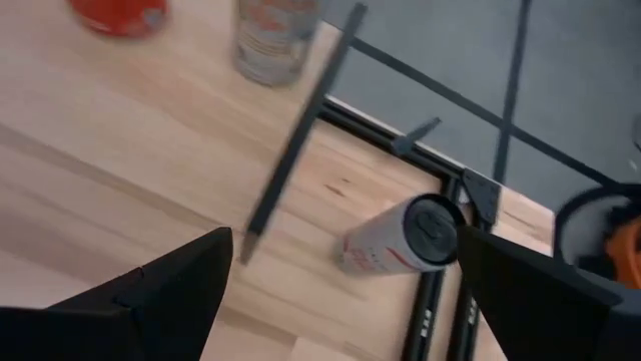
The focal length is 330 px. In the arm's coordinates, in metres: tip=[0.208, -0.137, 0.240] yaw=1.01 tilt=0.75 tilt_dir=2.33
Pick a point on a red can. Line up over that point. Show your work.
Red can: pixel (121, 18)
Going straight down, the gripper lands at: (272, 282)
Error right in the image ≈ -0.124 m
Error up in the image ≈ 0.152 m
Image right, in the arm's axes = (cos(yaw), sin(yaw)) = (cos(1.01), sin(1.01)) = (0.532, 0.847)
Image up, in the arm's axes = (-sin(yaw), cos(yaw)) = (-0.847, 0.532)
Move = error right · image right + error up · image up = -0.124 · (0.532, 0.847) + 0.152 · (-0.847, 0.532) = (-0.195, -0.024) m
New position = tip + move = (0.208, -0.137) + (-0.195, -0.024) = (0.013, -0.161) m
Distance to move = √((-0.195)² + (-0.024)²) = 0.196 m
Lined up to begin with (within 0.02 m)? 0.196 ≥ 0.02, so no
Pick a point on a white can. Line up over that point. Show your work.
White can: pixel (404, 242)
Going straight down, the gripper lands at: (272, 282)
Error right in the image ≈ 0.079 m
Error up in the image ≈ 0.021 m
Image right, in the arm's axes = (cos(yaw), sin(yaw)) = (cos(1.01), sin(1.01)) = (0.532, 0.847)
Image up, in the arm's axes = (-sin(yaw), cos(yaw)) = (-0.847, 0.532)
Move = error right · image right + error up · image up = 0.079 · (0.532, 0.847) + 0.021 · (-0.847, 0.532) = (0.024, 0.078) m
New position = tip + move = (0.208, -0.137) + (0.024, 0.078) = (0.232, -0.059) m
Distance to move = √(0.024² + 0.078²) = 0.082 m
Lined up to begin with (within 0.02 m)? 0.082 ≥ 0.02, so no
